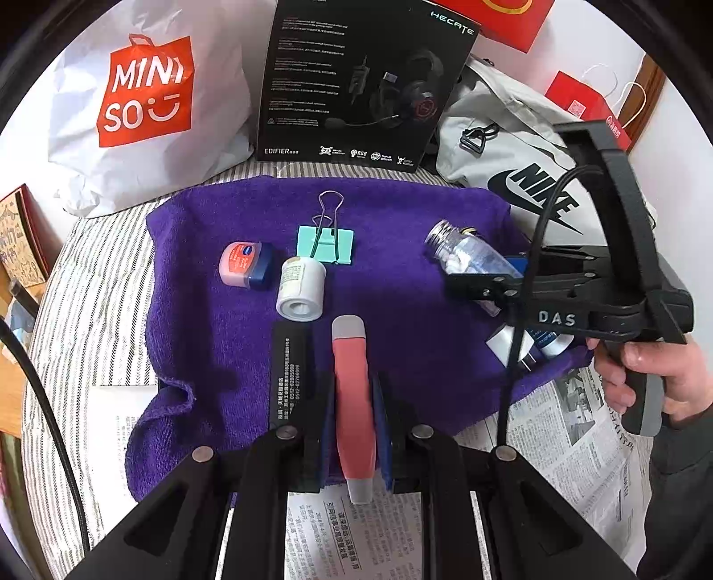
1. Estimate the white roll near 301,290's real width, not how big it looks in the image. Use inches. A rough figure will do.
1 inch.
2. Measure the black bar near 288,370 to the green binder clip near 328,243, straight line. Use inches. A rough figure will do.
4 inches.
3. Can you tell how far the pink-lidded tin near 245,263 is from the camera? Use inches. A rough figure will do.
7 inches.
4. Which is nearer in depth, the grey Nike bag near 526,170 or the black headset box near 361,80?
The black headset box.
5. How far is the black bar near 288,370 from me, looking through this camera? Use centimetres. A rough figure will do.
15 centimetres.
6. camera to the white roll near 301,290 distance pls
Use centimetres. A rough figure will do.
16 centimetres.
